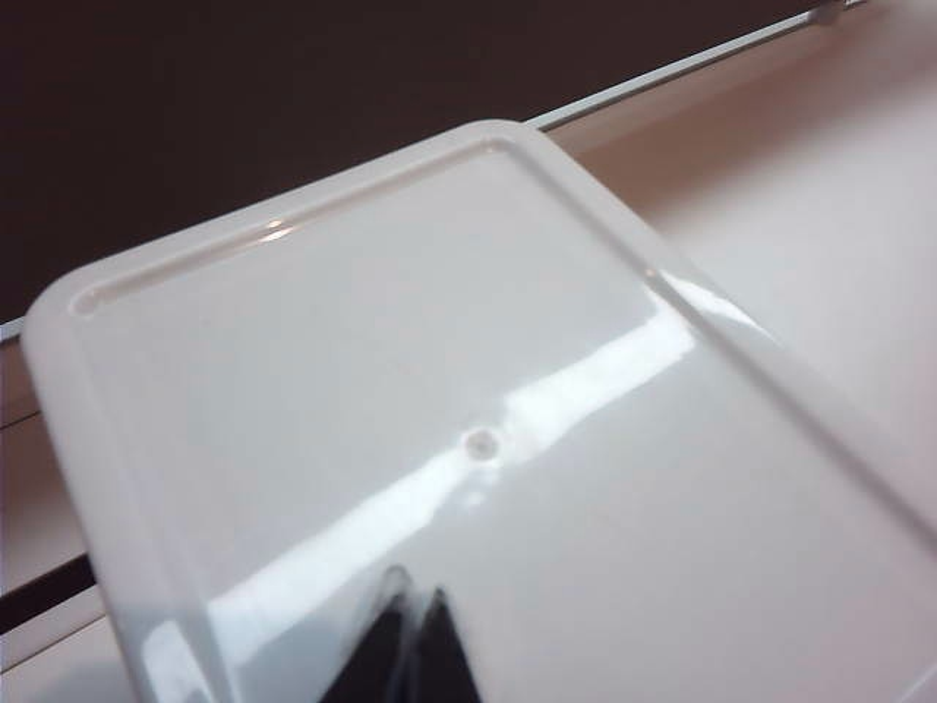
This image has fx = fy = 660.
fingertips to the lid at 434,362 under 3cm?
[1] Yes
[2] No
2
